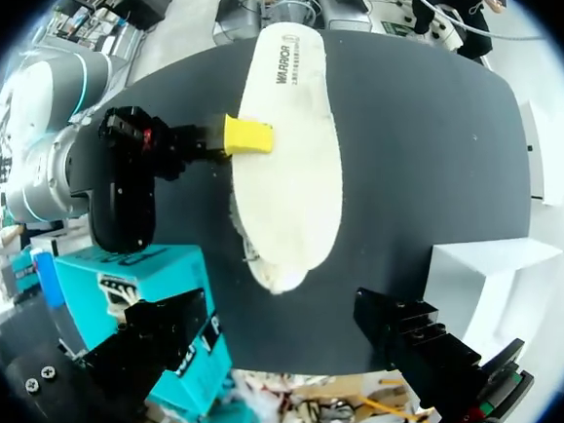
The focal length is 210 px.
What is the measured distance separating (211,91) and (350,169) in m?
0.269

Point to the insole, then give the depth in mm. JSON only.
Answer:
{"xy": [287, 156], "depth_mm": 152}

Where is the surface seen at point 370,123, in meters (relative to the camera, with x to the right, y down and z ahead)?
(0.135, -0.135, 0.274)

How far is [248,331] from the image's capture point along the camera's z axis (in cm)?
34.2

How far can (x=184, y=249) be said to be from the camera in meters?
0.312

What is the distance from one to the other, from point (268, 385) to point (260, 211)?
1.539 metres

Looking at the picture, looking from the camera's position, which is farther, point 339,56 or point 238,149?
point 339,56

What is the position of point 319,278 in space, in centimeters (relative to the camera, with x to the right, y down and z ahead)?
(5.9, 10.5, 31.2)

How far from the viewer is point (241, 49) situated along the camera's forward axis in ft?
0.944

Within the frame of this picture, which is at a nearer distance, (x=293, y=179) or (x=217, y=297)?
(x=293, y=179)

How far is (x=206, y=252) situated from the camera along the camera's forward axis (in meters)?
0.335

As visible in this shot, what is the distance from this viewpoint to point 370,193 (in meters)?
0.287

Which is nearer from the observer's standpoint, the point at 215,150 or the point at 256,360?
the point at 215,150

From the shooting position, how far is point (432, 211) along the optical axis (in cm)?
27.2

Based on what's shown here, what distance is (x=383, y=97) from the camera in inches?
10.40

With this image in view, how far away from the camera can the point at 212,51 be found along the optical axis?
296mm

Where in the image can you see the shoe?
(266, 268)

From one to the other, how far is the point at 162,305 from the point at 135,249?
0.089 metres

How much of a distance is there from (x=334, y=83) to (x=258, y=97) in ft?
0.636
